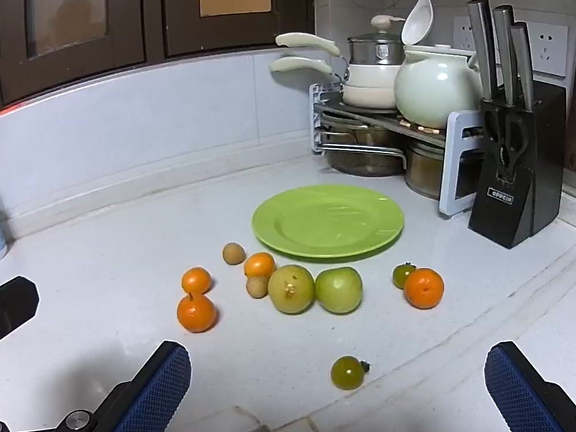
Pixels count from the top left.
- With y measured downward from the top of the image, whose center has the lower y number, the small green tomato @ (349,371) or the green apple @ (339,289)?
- The green apple
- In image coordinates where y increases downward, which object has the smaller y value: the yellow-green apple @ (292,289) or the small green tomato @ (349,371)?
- The yellow-green apple
